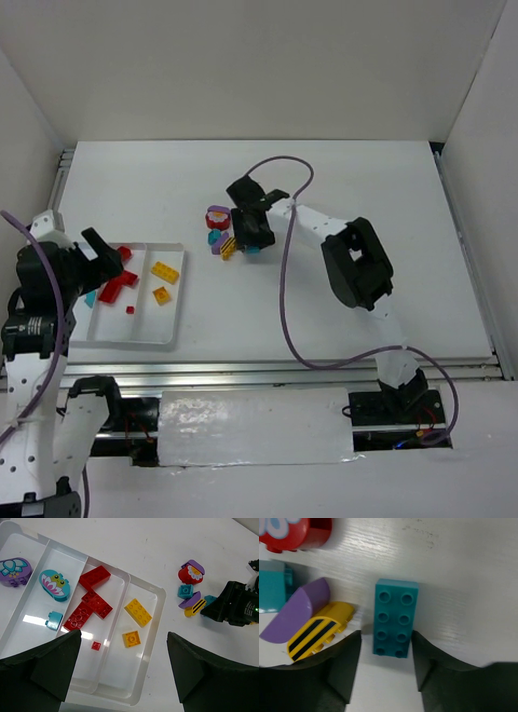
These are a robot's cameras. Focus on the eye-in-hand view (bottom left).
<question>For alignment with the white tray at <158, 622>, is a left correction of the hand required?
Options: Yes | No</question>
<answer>No</answer>
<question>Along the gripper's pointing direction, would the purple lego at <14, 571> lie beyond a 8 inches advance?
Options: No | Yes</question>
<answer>No</answer>
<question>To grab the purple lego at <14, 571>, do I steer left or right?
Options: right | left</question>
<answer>left</answer>
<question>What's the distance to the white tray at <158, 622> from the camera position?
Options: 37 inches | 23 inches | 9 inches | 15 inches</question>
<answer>15 inches</answer>
